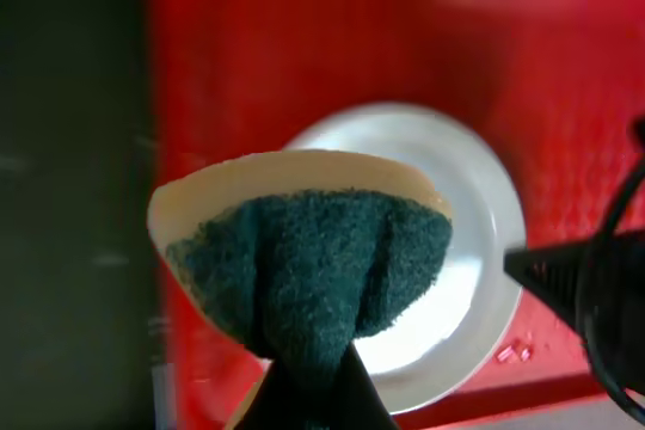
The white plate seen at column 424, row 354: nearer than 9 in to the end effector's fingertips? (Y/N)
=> Y
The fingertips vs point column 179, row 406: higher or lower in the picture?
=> higher
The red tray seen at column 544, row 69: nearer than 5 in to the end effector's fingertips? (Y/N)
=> N
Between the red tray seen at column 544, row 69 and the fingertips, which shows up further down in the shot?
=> the fingertips
